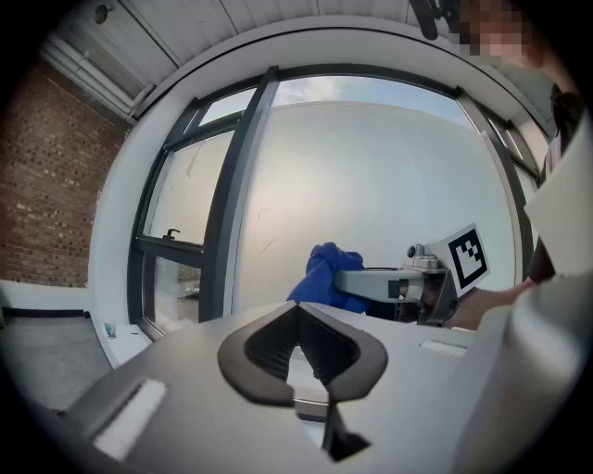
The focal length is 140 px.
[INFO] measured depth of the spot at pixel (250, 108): 24.9 inches
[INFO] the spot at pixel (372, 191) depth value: 20.7 inches
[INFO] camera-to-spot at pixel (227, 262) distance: 21.1 inches
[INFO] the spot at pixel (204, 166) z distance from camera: 28.5 inches
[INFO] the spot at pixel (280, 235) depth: 22.3 inches
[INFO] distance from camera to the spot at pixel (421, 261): 5.5 inches
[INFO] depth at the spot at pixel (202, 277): 18.9 inches
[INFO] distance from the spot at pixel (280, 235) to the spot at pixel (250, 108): 30.4 inches
